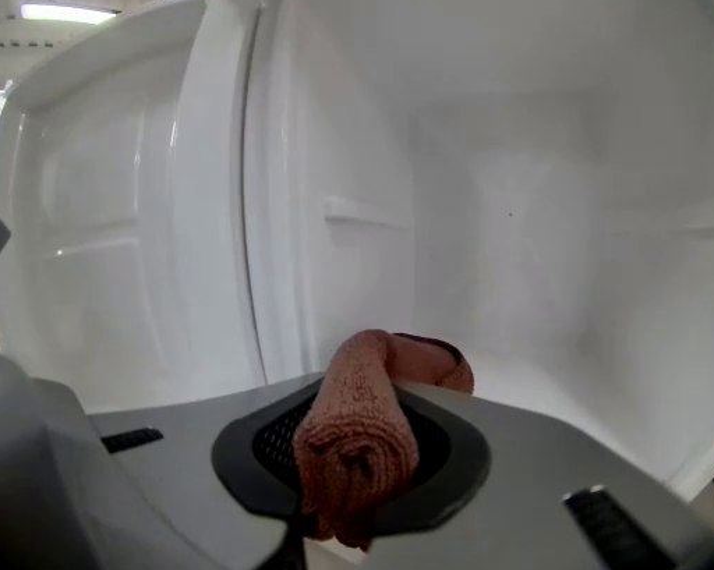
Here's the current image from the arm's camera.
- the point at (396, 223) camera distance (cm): 17.6
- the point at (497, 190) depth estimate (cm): 16.4
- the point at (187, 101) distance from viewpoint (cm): 6.5
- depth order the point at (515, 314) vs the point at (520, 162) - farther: point at (515, 314)
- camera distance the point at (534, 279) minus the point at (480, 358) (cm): -3.6
